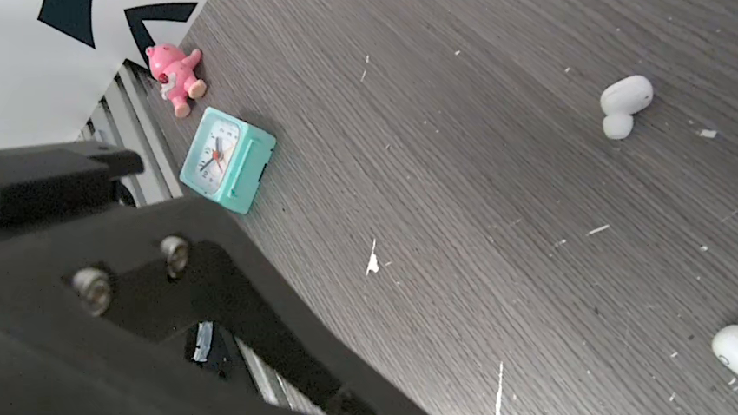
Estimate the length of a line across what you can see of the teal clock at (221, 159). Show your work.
True span ≈ 6.2 cm
Endpoints: (190, 147), (262, 176)
Apparent span = √((262 − 190)² + (176 − 147)²) = 78 px
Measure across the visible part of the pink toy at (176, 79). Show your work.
True span ≈ 6.0 cm
Endpoints: (173, 45), (181, 117)
Apparent span = √((181 − 173)² + (117 − 45)²) = 72 px
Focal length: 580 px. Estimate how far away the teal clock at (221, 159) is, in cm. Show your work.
Depth = focal length × true span / apparent span = 580 × 6.2 / 78 = 46.1 cm
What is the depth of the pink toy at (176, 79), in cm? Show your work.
Depth = focal length × true span / apparent span = 580 × 6.0 / 72 = 48.3 cm
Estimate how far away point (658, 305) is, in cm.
24.9
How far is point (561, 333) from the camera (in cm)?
27.4
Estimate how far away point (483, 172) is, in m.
0.32
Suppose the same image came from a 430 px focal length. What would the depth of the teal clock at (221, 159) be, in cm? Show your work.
Depth = focal length × true span / apparent span = 430 × 6.2 / 78 = 34.2 cm
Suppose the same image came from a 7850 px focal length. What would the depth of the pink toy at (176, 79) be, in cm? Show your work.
Depth = focal length × true span / apparent span = 7850 × 6.0 / 72 = 654.2 cm
